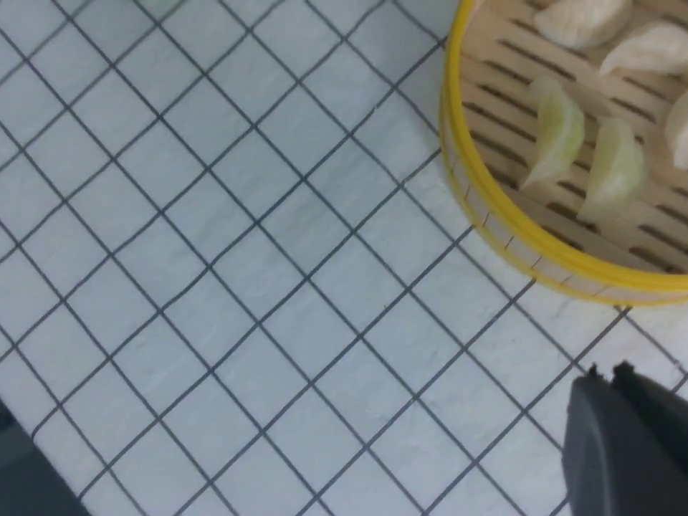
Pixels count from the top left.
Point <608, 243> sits 35.7 centimeters from the camera.
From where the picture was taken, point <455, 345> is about 38.4 centimeters away.
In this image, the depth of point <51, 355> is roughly 41.3 centimeters.
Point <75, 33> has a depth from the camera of 45.1 centimeters.
